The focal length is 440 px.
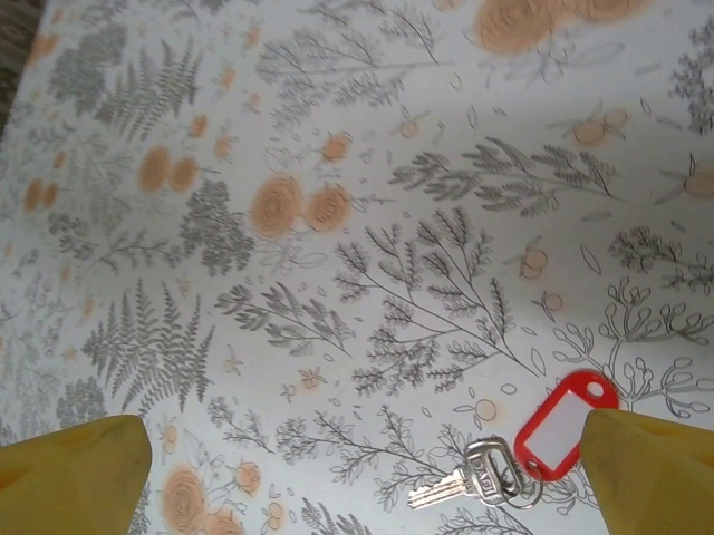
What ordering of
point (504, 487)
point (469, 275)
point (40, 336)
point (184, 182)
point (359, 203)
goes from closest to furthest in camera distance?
point (504, 487) → point (469, 275) → point (359, 203) → point (184, 182) → point (40, 336)

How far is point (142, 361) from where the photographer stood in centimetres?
31.7

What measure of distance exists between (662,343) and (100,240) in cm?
40.9

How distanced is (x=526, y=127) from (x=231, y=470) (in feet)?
0.811

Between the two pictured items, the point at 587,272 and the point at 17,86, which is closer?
the point at 587,272

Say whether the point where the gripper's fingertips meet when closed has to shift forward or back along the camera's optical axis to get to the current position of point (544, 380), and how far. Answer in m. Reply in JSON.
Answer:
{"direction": "forward", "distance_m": 0.087}

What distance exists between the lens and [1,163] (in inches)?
21.00

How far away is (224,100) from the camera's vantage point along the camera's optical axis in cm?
32.7

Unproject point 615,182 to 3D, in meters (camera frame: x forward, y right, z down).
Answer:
(0.181, 0.107, -0.036)

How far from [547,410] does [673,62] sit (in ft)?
0.501

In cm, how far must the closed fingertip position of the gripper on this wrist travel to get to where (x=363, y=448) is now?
13.4

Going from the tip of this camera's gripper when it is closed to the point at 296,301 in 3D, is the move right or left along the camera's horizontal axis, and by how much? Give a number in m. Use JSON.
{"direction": "left", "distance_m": 0.039}

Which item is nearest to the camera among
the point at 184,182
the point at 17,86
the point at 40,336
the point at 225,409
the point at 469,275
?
the point at 469,275

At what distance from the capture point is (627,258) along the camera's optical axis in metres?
0.173

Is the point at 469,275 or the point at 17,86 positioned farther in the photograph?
the point at 17,86

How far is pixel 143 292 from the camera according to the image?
1.092 feet

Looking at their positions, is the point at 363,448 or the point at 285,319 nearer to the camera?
the point at 363,448

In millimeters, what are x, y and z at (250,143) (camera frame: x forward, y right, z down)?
(303, -76, -86)

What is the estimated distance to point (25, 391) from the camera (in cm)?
39.7

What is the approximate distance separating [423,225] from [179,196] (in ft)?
0.677

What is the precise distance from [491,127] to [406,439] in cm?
15.6

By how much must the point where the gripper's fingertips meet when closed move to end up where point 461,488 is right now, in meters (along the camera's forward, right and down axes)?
(0.094, 0.043, 0.061)

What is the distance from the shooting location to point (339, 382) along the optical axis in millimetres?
230

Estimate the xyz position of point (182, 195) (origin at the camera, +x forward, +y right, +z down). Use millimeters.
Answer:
(331, -136, -55)

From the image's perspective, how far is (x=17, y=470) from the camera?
0.069m

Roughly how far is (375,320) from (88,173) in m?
0.349

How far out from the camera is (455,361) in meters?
0.201
